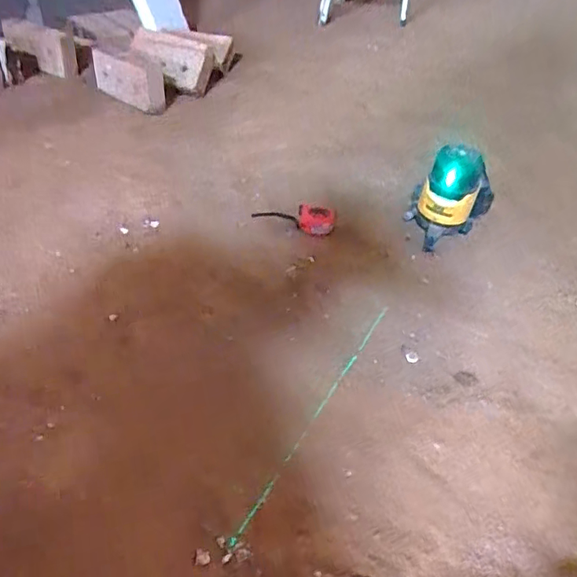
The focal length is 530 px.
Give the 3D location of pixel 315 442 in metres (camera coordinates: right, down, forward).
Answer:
(0.035, 0.197, 0.672)

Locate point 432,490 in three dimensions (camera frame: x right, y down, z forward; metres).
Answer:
(0.176, 0.246, 0.642)

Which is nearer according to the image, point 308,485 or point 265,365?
point 308,485

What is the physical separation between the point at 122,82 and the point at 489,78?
3.050 feet

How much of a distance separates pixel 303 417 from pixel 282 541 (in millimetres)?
161

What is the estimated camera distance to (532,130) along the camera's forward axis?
1.326 m

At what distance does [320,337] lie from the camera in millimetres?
806

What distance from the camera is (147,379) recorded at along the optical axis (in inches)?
28.42

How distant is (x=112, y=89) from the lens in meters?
1.305

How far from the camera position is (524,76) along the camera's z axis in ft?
4.262

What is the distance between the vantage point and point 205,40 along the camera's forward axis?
131.2 centimetres

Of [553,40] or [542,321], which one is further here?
[553,40]

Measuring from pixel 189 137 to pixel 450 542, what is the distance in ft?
3.174

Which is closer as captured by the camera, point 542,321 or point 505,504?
point 505,504

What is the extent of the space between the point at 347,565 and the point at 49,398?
42.0 cm

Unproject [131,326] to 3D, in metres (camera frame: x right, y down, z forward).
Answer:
(-0.240, 0.058, 0.805)

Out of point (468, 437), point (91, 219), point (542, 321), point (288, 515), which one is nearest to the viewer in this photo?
point (288, 515)

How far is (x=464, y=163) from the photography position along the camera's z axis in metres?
0.928

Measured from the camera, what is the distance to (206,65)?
1358 millimetres

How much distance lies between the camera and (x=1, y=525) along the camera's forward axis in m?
0.576

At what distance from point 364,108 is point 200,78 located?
0.429 m

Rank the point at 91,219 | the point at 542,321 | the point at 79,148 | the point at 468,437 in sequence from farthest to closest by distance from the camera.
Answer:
1. the point at 79,148
2. the point at 91,219
3. the point at 542,321
4. the point at 468,437

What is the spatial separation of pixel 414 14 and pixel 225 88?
1260 millimetres
